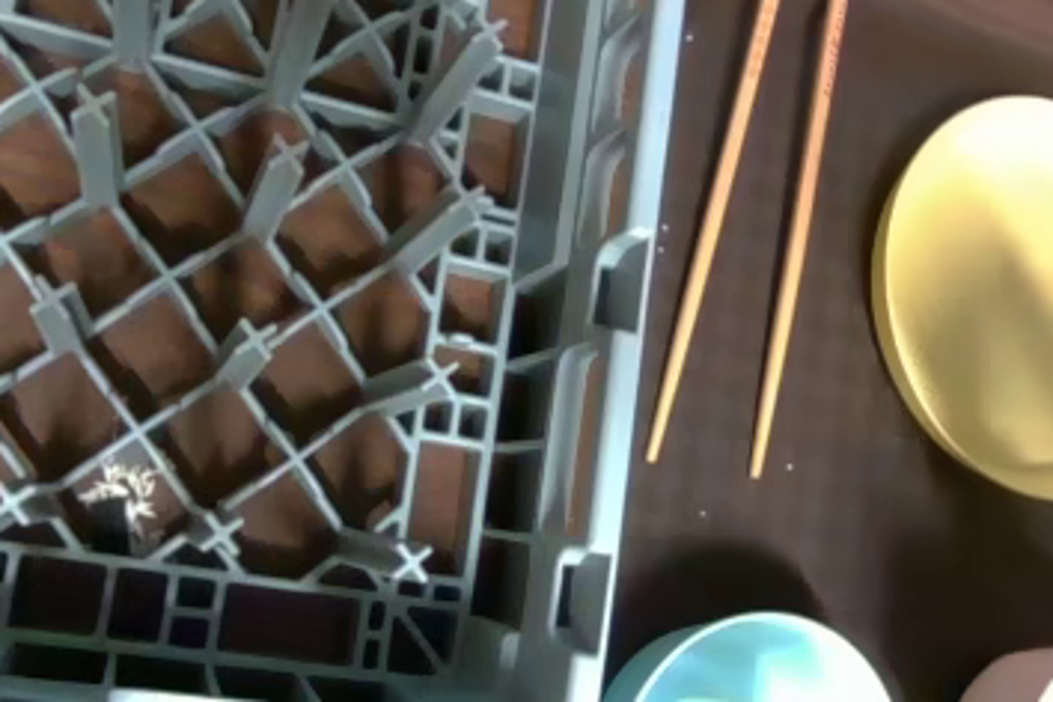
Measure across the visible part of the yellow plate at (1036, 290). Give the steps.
Physical size: about 18.2 cm
Opposite edges: (1035, 99), (1035, 495)
Apparent size = 495 - 99 = 396 px
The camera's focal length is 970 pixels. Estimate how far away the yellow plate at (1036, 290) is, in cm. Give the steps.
Depth = focal length * physical size / apparent size = 970 * 18.2 / 396 = 44.6 cm
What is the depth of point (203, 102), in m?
0.348
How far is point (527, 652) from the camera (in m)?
0.303
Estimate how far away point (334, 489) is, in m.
0.351
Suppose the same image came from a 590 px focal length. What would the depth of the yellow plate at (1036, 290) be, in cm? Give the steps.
Depth = focal length * physical size / apparent size = 590 * 18.2 / 396 = 27.1 cm
